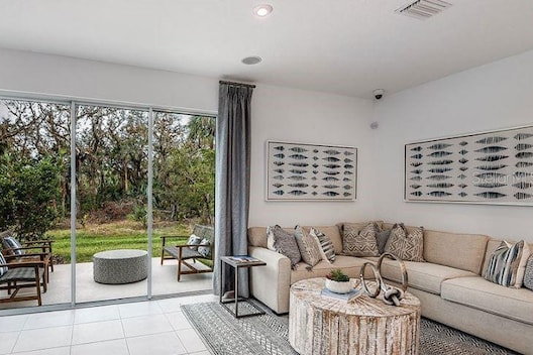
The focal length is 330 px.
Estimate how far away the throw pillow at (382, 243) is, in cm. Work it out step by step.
Opposite edges: (388, 228), (379, 254)
True size: about 36.0 cm
Size in pixels = sqrt((388 - 379)^2 + (254 - 228)^2) = 28 px
Depth = focal length * true size / size in pixels = 330 * 36.0 / 28 = 424.3 cm
